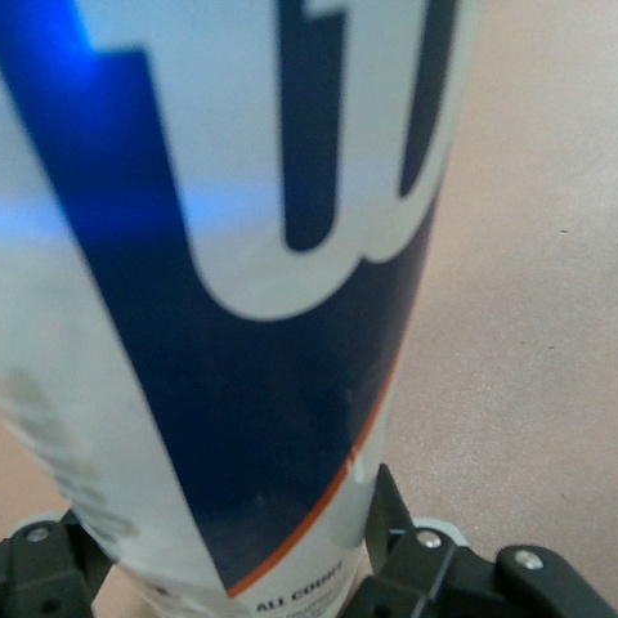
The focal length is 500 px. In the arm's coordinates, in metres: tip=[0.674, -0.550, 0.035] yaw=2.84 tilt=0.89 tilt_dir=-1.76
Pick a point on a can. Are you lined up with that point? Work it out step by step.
Can: at (153, 211)
Going straight down, the gripper lands at: (266, 542)
Offset right in the image ≈ 0.019 m (measured in the arm's xy plane; from this camera angle, the point appears left of the landing spot)
Offset up in the image ≈ -0.034 m (measured in the arm's xy plane; from this camera angle, the point appears above the landing spot)
Image right, in the arm's axes = (cos(yaw), sin(yaw)) = (cos(2.84), sin(2.84)) = (-0.955, 0.297)
Image up, in the arm's axes = (-sin(yaw), cos(yaw)) = (-0.297, -0.955)
Move = offset right × image right + offset up × image up = 0.019 × (-0.955, 0.297) + (-0.034) × (-0.297, -0.955) = (-0.008, 0.038) m
Goal = tip + move = (0.674, -0.550) + (-0.008, 0.038) = (0.666, -0.512) m
Distance to move = √((-0.008)² + 0.038²) = 0.039 m
Lined up (within 0.02 m)? 0.039 ≥ 0.02, so no
